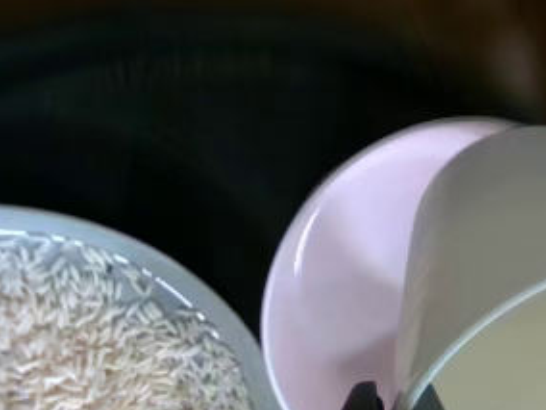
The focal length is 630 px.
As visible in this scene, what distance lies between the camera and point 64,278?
8.51 inches

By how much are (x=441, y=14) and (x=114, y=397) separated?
0.173m

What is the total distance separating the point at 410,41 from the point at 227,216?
0.297ft

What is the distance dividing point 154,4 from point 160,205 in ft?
0.214

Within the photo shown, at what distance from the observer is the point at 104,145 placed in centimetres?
21.5

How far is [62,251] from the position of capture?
0.703ft

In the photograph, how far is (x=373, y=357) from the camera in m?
0.231

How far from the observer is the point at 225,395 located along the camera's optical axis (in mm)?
233

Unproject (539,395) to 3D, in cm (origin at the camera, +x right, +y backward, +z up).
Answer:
(5.9, -13.0, -4.2)

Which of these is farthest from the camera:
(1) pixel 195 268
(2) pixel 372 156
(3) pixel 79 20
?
(1) pixel 195 268

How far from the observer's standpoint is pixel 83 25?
20.6cm

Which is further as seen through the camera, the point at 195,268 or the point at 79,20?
the point at 195,268

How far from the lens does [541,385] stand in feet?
0.430

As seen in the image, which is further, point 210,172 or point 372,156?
point 210,172

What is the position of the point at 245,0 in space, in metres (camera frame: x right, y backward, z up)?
(-0.008, -0.213, 0.068)

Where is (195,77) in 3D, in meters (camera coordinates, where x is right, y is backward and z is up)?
(-0.024, -0.213, 0.042)

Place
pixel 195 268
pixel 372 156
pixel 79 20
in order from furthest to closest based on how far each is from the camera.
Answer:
pixel 195 268
pixel 79 20
pixel 372 156

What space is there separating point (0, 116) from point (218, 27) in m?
0.071

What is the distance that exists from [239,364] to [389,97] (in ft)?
0.359

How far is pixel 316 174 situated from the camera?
0.738ft

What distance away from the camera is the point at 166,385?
225 millimetres

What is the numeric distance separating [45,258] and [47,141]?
0.037m
